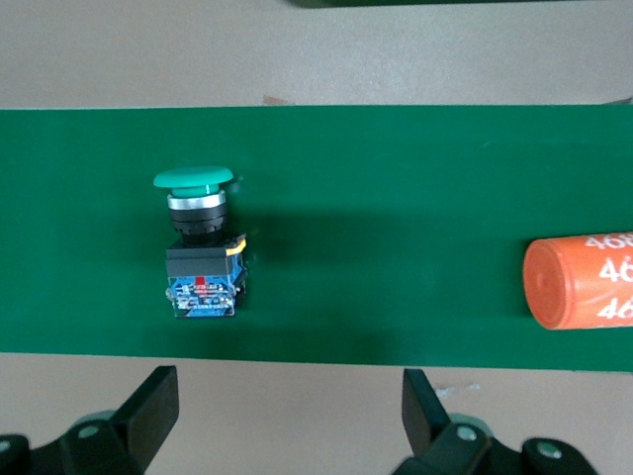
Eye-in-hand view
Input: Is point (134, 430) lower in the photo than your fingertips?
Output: yes
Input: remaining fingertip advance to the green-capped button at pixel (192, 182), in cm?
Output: approx. 3.9 cm
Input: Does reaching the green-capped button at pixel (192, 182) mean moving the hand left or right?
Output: left
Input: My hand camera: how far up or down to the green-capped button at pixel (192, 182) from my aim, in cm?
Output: up by 8.4 cm
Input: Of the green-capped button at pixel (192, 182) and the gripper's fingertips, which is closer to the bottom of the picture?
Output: the gripper's fingertips
